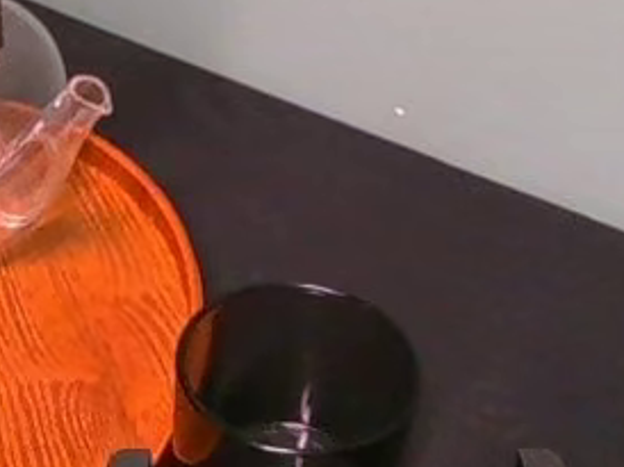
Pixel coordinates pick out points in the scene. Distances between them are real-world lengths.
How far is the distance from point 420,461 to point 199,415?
9.4 centimetres

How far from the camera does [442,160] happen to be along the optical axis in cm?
45.8

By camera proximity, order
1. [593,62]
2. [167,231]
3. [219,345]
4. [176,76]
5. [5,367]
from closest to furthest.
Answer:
[219,345] < [5,367] < [167,231] < [593,62] < [176,76]

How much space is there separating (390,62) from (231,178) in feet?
0.340

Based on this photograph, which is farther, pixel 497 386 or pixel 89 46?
pixel 89 46

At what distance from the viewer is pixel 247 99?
48.6 cm

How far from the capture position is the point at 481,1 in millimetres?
409

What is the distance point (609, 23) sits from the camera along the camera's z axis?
15.04 inches

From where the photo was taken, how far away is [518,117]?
425mm

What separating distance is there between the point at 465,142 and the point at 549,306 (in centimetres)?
11.5

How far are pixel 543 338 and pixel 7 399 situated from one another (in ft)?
0.639

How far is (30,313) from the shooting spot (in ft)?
1.067

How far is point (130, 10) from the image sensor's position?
21.04 inches

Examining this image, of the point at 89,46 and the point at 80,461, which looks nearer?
the point at 80,461

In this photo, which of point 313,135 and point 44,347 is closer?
point 44,347

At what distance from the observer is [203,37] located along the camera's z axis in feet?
1.679

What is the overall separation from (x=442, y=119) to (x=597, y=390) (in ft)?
0.564

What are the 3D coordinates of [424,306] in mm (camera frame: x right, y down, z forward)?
(44, 28, 353)

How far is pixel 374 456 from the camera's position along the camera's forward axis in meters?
0.225

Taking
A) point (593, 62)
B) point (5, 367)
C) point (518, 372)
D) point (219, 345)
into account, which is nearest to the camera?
point (219, 345)

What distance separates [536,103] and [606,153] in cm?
3.9

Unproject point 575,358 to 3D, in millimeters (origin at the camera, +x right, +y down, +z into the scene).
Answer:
(98, 47, 336)

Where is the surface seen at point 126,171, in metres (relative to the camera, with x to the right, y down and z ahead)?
(-0.080, -0.027, 0.384)
